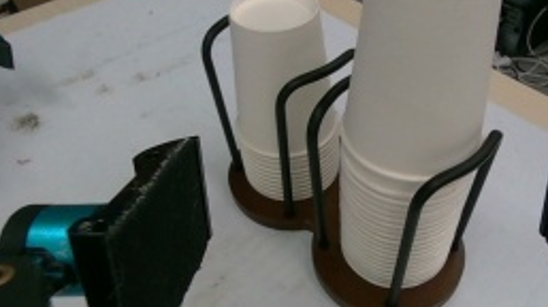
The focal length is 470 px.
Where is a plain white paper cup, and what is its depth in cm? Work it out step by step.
Pixel: (416, 109)
Endpoints: (357, 44), (490, 64)
Apparent span = sqrt((490 - 357)^2 + (64 - 44)^2) = 134 px
Actual span: about 5.6 cm
Distance = focal length * actual span / apparent span = 470 * 5.6 / 134 = 19.6 cm
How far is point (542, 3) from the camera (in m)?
1.500
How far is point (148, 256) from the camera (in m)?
0.080
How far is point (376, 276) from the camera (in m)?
0.296
